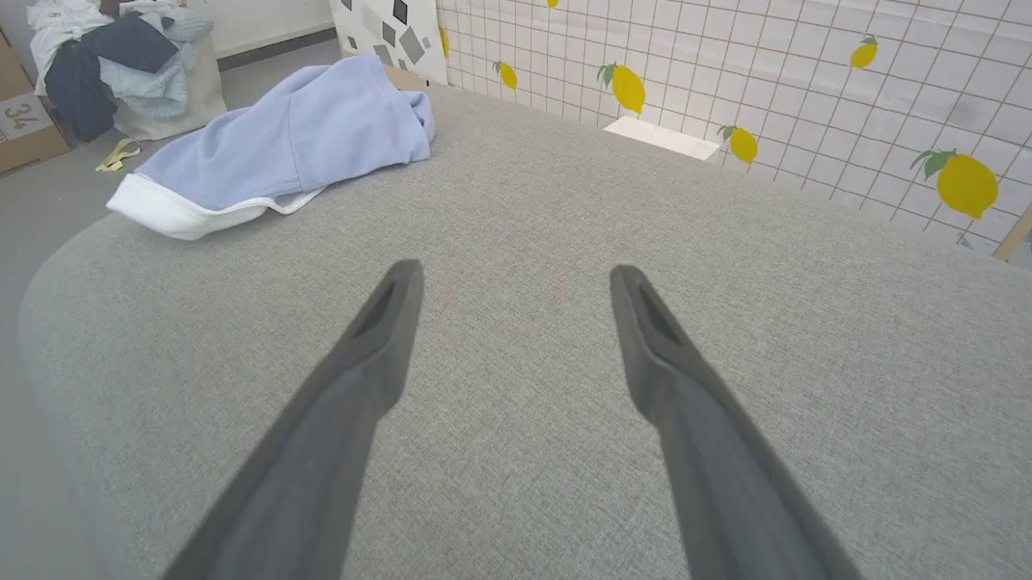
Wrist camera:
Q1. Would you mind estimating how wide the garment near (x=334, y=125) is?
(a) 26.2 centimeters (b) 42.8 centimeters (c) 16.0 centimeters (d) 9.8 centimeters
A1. d

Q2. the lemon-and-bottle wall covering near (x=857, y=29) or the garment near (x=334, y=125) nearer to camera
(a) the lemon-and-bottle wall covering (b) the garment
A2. b

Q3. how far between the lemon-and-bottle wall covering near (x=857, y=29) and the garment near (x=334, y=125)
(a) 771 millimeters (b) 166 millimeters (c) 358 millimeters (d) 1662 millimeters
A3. a

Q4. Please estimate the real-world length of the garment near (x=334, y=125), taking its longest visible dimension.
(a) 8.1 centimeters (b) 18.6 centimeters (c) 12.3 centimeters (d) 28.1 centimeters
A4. d

